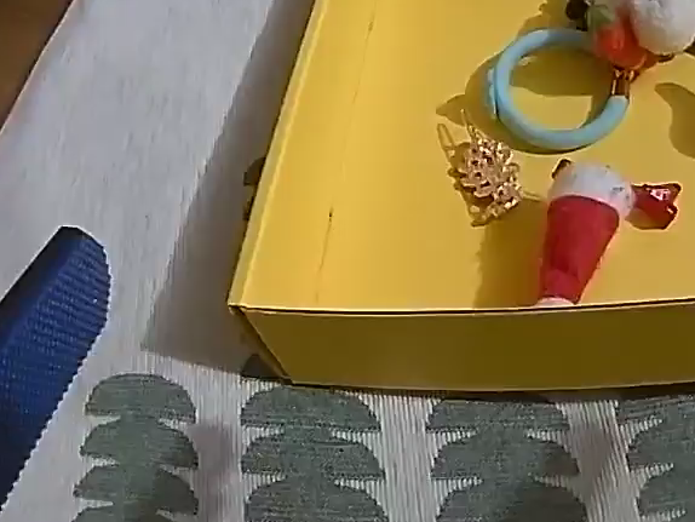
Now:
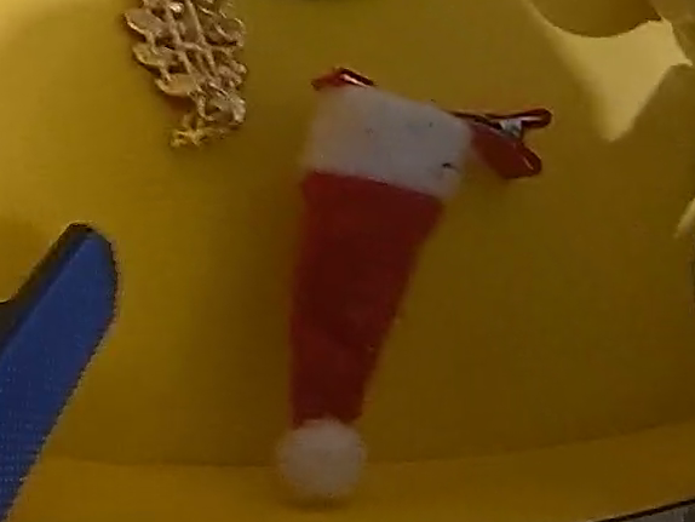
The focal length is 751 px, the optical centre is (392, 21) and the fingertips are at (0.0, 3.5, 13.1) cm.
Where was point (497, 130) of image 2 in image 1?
[649, 193]
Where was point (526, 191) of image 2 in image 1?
[669, 230]
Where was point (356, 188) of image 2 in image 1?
[571, 200]
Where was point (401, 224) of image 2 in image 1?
[596, 218]
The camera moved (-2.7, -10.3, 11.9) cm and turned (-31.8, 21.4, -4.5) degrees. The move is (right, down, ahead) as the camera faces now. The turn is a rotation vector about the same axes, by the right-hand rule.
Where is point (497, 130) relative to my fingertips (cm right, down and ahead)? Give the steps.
Match in image 1: (649, 193)
Lens distortion: large, but it mostly cancels out here
Without the rotation = (649, 193) rotated by (31.8, -21.4, 4.5) degrees = (358, -230)
Parallax in y = -230 - 130 = -360 px
Pixels from centre = -230 - 21 = -251 px
Depth = (focal length * move down - pixels from centre * move ahead) / parallax = (751 * (-10.3) - (-251) * 11.9) / (-360) = (-7735.3 - (-2986.9)) / (-360) = -4748.4 / (-360) = 13.2 cm
Right of the camera = (x - centre x) * depth / focal length = (497 - 392) * 13.2 / 751 = 1.8 cm
Down from the camera = (y - centre y) * depth / focal length = (130 - 21) * 13.2 / 751 = 1.9 cm
From the fingertips = (right, down, depth) - fingertips = (1.8, 1.9, 13.2) - (0.0, 3.5, 13.1) = (1.8, -1.6, 0.1) cm
Between the fingers? maybe
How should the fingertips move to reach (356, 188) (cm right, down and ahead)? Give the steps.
Match in image 1: (571, 200)
Lens distortion: small
Without the rotation = (571, 200) rotated by (31.8, -21.4, 4.5) degrees = (283, -231)
Parallax in y = -231 - 188 = -419 px
Pixels from centre = -231 - 21 = -252 px
Depth = (focal length * move down - pixels from centre * move ahead) / parallax = (751 * (-10.3) - (-252) * 11.9) / (-419) = (-7735.3 - (-2998.8)) / (-419) = -4736.5 / (-419) = 11.3 cm
Right of the camera = (x - centre x) * depth / focal length = (356 - 392) * 11.3 / 751 = -0.5 cm
Down from the camera = (y - centre y) * depth / focal length = (188 - 21) * 11.3 / 751 = 2.5 cm
From the fingertips = (right, down, depth) - fingertips = (-0.5, 2.5, 11.3) - (0.0, 3.5, 13.1) = (-0.5, -1.0, -1.8) cm
Between the fingers? maybe
